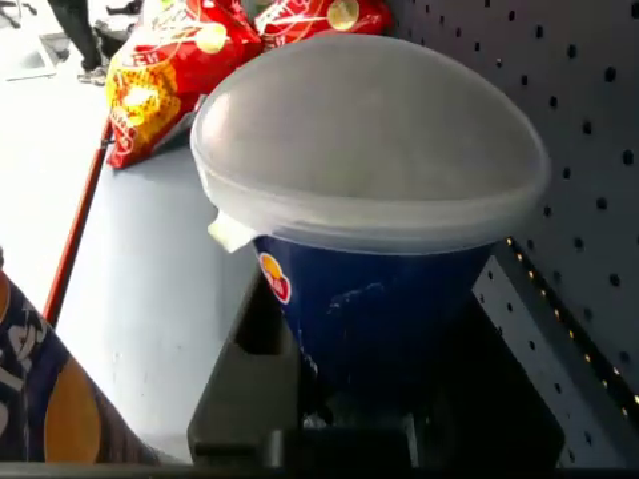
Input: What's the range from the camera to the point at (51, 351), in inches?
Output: Around 6.2in
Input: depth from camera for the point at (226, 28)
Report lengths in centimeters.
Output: Around 40.7cm
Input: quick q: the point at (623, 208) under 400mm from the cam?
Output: Yes
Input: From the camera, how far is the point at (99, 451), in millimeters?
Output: Around 173mm
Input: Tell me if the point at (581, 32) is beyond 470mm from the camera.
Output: No
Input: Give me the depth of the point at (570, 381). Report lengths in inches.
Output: Around 8.5in
